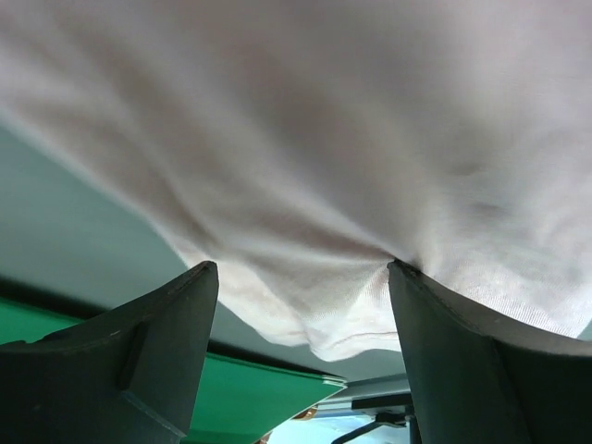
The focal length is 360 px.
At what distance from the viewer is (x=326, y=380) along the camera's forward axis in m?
0.318

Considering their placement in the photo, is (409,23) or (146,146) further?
(146,146)

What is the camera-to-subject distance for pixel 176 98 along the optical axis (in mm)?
105

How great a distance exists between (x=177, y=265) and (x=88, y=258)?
0.164ft

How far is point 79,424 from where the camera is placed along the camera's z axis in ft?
0.209

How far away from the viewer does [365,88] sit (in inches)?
3.72

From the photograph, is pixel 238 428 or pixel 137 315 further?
pixel 238 428

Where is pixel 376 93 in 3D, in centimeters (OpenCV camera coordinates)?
(2.0, -3.4, 9.6)

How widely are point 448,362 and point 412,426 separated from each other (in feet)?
0.943

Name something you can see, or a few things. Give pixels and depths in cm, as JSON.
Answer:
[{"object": "pink cloth", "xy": [306, 139], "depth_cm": 10.9}, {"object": "green board", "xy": [250, 398], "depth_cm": 33.4}]

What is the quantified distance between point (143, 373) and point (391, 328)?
14.3cm

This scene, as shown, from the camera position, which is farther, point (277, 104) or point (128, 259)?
point (128, 259)

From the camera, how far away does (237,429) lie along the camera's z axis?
39.8 centimetres

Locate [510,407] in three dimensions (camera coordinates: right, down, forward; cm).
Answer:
(3.7, 3.2, 6.2)

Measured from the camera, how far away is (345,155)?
11.2 centimetres

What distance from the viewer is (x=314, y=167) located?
4.59 inches

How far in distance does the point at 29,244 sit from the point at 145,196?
3.66 inches

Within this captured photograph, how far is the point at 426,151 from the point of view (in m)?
0.109
